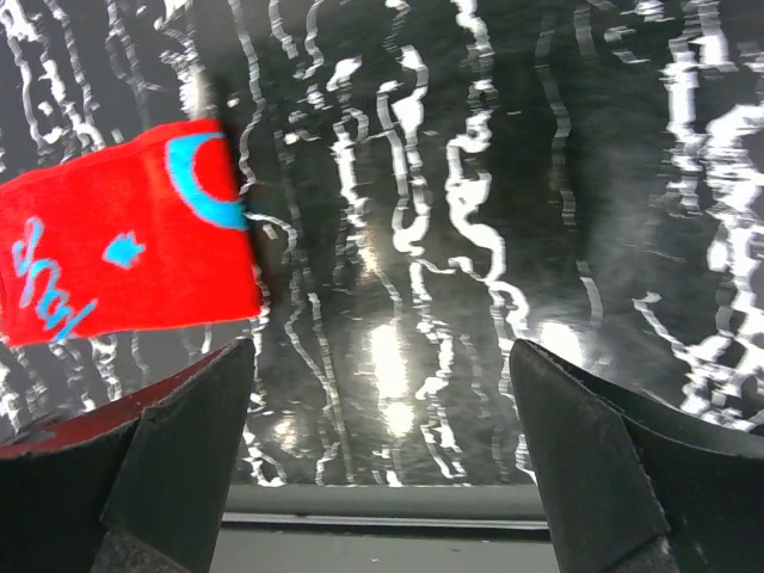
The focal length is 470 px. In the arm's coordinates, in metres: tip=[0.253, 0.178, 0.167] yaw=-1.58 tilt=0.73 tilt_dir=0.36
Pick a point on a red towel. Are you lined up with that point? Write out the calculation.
Red towel: at (123, 238)
Where the gripper would land, going straight down: (461, 275)
Gap right in the image ≈ -0.244 m
Gap up in the image ≈ 0.024 m
Image right, in the arm's axes = (cos(yaw), sin(yaw)) = (cos(-1.58), sin(-1.58)) = (-0.009, -1.000)
Image up, in the arm's axes = (-sin(yaw), cos(yaw)) = (1.000, -0.009)
Move = gap right × image right + gap up × image up = -0.244 × (-0.009, -1.000) + 0.024 × (1.000, -0.009) = (0.026, 0.244) m
Goal = tip + move = (0.253, 0.178) + (0.026, 0.244) = (0.279, 0.422) m
Length of the move = √(0.026² + 0.244²) = 0.245 m
Lined up (within 0.02 m)? 0.245 ≥ 0.02, so no
